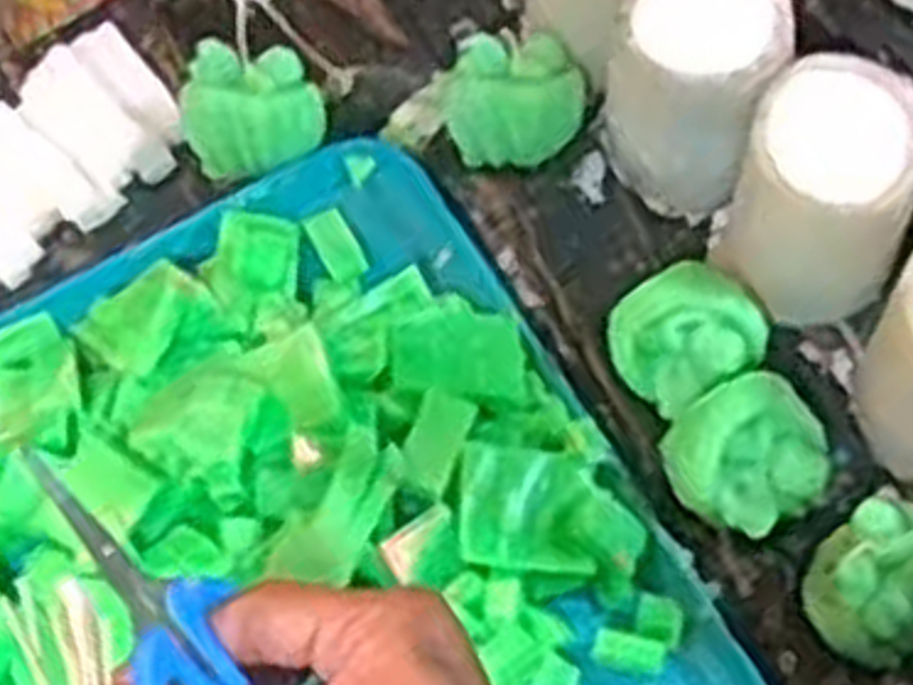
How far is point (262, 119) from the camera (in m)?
0.858
